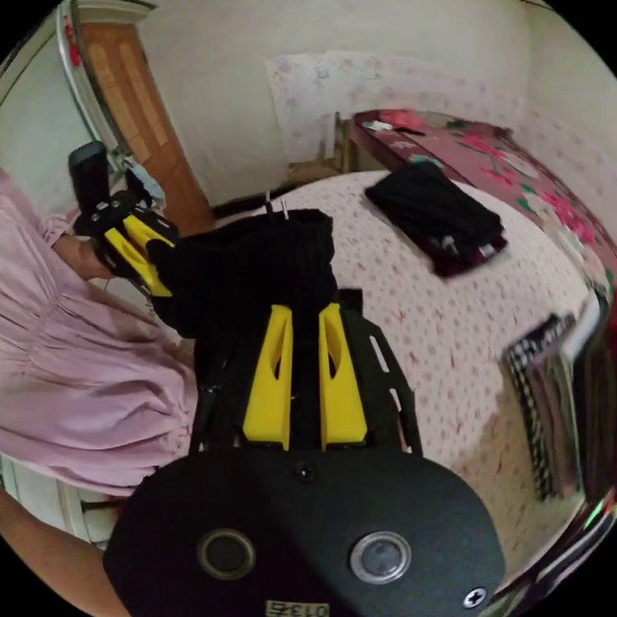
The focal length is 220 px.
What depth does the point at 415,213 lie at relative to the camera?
16.52 inches

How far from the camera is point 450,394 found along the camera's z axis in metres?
0.29

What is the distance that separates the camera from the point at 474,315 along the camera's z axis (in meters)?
0.35

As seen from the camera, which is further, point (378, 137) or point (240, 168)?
point (240, 168)

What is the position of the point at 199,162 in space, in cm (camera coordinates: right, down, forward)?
(-86.6, -115.9, 136.8)

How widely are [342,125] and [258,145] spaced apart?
664 millimetres

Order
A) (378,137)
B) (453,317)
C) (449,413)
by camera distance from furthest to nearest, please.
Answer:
(378,137)
(453,317)
(449,413)

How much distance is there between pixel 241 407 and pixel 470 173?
4.129 ft

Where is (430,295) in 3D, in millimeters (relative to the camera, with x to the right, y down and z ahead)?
(233, -25, 379)

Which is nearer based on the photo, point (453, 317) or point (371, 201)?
point (453, 317)

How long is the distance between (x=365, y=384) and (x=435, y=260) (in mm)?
426

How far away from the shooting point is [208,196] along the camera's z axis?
1.66 metres

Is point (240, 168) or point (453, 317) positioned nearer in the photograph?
point (453, 317)

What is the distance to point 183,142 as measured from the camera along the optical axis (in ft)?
3.87

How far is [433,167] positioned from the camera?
46.9 centimetres

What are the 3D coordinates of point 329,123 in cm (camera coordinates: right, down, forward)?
(15.9, -132.8, 122.3)

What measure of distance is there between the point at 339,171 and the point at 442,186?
39.31 inches

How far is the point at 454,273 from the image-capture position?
39.5 cm

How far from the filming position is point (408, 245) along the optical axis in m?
0.45

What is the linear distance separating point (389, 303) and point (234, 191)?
1.81m

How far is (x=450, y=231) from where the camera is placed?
1.203 ft

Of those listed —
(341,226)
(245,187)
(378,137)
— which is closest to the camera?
(341,226)

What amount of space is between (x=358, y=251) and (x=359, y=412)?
16.82 inches
